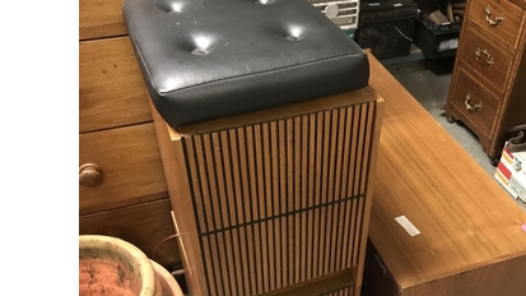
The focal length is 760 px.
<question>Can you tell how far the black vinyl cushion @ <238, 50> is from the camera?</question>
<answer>1.211 m</answer>
